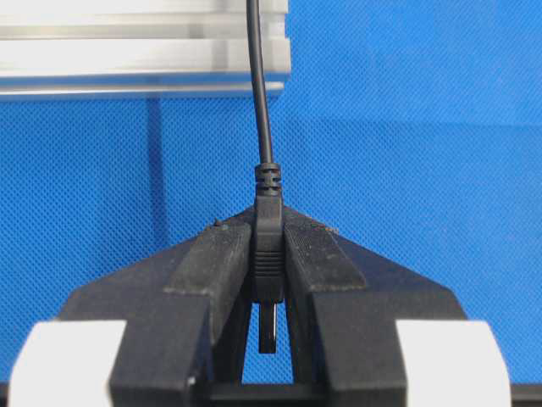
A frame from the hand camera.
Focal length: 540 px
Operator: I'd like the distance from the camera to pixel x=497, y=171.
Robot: 19.7cm
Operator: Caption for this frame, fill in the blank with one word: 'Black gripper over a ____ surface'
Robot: Blue
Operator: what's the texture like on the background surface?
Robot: It has a fine, regular woven-looking or dimpled texture all over.
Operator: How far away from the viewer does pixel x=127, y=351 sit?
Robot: 6.3cm
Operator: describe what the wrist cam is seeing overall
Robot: A black gripper with white parts at its outer corners is holding a thin black cable-like object by its thicker, ribbed section. Behind it is a bright blue textured surface, with a shiny silver metal piece at the upper left.
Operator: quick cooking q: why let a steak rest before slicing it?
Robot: Resting helps the meat hold on to more of its juices when you cut it.
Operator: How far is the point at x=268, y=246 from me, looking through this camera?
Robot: 12.6cm
